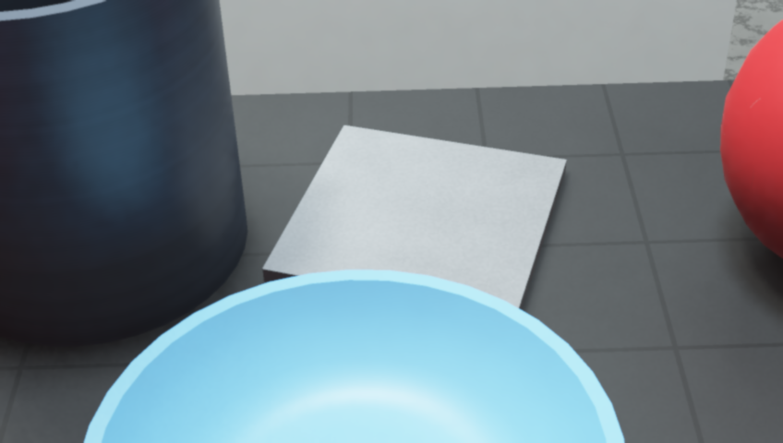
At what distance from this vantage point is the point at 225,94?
0.859ft

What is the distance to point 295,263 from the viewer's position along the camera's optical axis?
27.8 cm

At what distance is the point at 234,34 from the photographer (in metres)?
0.677

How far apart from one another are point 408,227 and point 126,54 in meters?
0.084

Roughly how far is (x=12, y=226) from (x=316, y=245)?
6.8 cm

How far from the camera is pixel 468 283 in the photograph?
27.1cm

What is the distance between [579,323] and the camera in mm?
266

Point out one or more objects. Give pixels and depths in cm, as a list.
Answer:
- tile (423, 212): 29.1 cm

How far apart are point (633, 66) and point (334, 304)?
48.0 cm

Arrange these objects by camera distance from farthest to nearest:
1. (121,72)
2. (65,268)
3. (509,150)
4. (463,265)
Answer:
(509,150), (463,265), (65,268), (121,72)

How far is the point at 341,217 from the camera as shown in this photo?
29.0cm

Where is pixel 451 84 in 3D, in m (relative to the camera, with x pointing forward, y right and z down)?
(0.700, 0.033, -0.076)

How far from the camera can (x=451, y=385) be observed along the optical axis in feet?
0.798

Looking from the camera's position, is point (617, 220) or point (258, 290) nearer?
point (258, 290)

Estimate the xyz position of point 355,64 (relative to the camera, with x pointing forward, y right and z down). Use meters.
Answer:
(0.690, -0.020, -0.086)

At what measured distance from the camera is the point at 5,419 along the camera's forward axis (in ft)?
0.818

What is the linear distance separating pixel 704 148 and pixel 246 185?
0.114m

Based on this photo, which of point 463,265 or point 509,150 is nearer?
point 463,265
